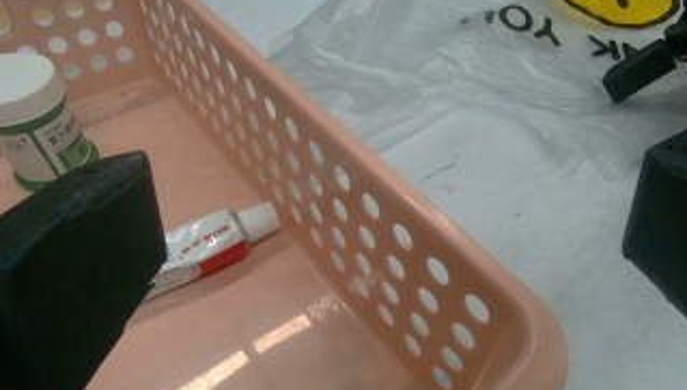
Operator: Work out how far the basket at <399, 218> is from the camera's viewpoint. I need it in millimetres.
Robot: about 138 millimetres
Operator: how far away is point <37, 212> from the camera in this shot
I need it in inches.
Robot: about 2.5 inches
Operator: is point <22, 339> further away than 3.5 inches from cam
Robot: no
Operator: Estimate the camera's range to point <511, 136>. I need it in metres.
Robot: about 0.270 metres
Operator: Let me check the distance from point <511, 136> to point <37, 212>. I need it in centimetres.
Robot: about 25.1 centimetres
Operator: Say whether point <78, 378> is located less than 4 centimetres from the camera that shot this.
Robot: no
